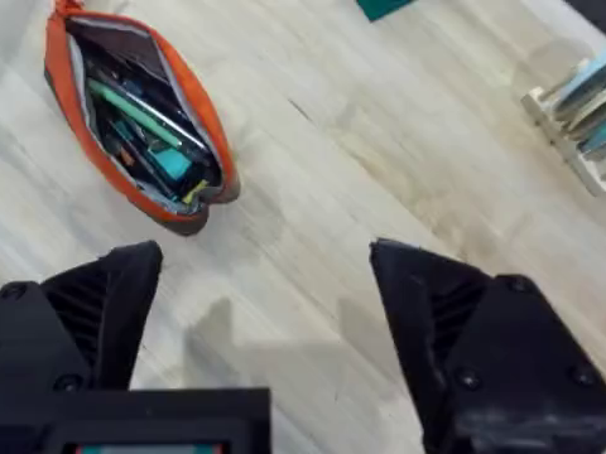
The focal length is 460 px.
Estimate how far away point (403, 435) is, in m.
0.419
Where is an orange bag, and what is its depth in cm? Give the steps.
Location: (87, 33)
Endpoints: (83, 148), (188, 69)
Size in pixels = sqrt((188 - 83)^2 + (148 - 69)^2) = 131 px
Real size ≈ 11.4 cm
Depth = focal length * real size / size in pixels = 460 * 11.4 / 131 = 40.0 cm
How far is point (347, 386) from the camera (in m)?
0.425
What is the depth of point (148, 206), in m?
0.375
